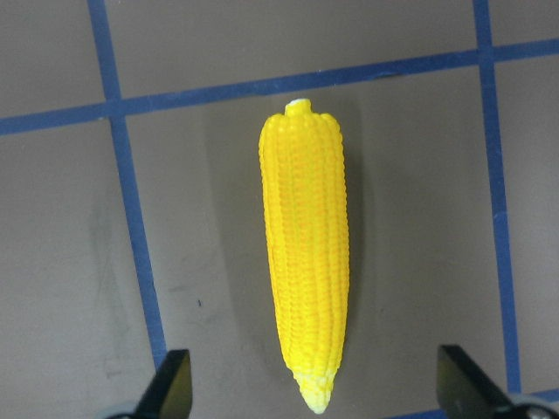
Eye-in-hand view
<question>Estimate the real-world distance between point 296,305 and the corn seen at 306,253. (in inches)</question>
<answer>1.2 in.</answer>
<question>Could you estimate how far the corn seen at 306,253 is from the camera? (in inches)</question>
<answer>8.8 in.</answer>
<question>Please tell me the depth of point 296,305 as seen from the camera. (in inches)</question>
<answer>9.0 in.</answer>
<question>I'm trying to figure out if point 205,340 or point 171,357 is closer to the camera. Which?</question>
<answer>Point 171,357.</answer>
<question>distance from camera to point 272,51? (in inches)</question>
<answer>9.7 in.</answer>
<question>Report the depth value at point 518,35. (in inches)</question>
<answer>9.9 in.</answer>
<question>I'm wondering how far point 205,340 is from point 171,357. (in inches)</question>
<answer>5.4 in.</answer>
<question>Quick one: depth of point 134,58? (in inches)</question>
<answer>9.6 in.</answer>
